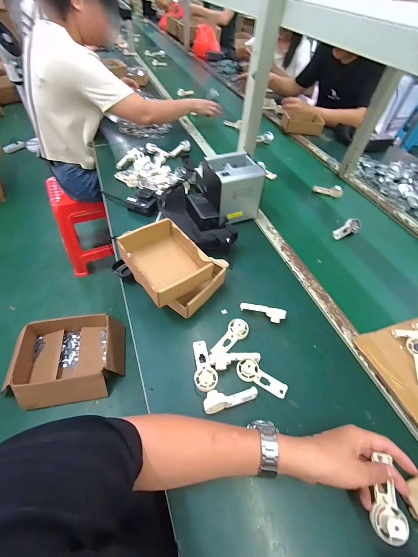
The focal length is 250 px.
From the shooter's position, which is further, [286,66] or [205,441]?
[286,66]

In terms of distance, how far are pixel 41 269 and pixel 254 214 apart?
149.9cm

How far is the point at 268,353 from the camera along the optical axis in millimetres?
495

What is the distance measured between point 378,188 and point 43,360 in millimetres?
1533

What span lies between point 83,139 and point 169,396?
1040 millimetres

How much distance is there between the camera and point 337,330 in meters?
0.53

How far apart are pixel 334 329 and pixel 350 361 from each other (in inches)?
2.77

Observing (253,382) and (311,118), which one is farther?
(311,118)

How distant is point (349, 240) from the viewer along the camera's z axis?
2.400 feet

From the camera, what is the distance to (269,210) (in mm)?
818

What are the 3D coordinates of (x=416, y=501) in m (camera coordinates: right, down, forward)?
(0.289, 0.309, 0.350)

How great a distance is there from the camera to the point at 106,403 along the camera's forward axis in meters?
1.08

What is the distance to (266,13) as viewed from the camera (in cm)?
50.7

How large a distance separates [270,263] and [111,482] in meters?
0.53

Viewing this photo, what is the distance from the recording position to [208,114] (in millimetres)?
1098

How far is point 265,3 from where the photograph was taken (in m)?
0.50

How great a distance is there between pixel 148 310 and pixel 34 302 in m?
1.19

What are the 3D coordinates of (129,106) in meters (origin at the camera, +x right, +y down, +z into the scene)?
(-0.291, -0.634, 0.926)

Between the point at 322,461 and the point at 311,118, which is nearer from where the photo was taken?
the point at 322,461

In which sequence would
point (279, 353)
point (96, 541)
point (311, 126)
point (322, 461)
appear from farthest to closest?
point (311, 126)
point (279, 353)
point (322, 461)
point (96, 541)

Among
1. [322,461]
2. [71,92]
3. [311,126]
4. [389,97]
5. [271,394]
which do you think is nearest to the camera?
[322,461]

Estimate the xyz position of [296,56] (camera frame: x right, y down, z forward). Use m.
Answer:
(0.583, -1.484, 1.686)

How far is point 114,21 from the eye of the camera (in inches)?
36.05
